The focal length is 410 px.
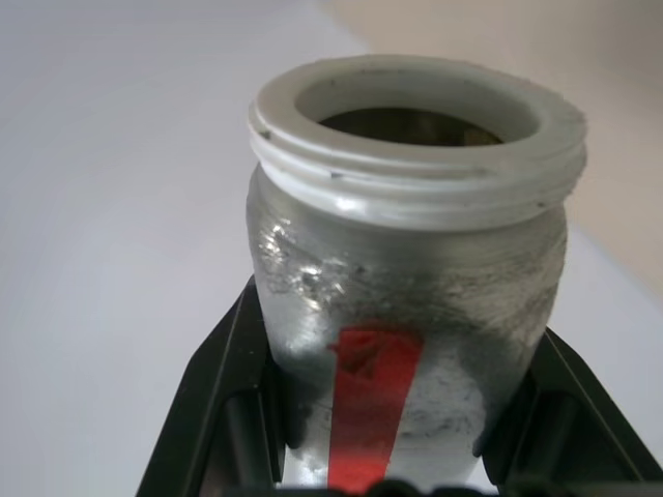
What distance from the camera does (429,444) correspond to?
6.4 centimetres

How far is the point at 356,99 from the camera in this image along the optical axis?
2.43 inches

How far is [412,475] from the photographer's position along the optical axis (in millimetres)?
70

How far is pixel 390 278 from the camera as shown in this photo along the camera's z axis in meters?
0.052

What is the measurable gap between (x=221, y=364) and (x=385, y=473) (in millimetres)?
34

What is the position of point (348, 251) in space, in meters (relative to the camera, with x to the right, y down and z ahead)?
(0.002, 0.000, 0.052)

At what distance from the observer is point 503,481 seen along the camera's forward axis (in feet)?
0.225

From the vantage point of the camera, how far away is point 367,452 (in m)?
0.065

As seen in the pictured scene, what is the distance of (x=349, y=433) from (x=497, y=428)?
0.026 m

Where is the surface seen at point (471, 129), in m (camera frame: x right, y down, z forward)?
(0.022, -0.019, 0.063)

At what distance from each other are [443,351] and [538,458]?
29 millimetres

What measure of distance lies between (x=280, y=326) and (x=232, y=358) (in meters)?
0.011

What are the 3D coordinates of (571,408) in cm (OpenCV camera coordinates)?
(3.6, 2.4, 6.0)

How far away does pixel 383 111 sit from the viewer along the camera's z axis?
0.208 feet

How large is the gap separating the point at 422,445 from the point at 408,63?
5.9 cm

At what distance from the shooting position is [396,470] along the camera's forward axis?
0.224 ft

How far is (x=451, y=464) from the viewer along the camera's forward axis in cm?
7.0
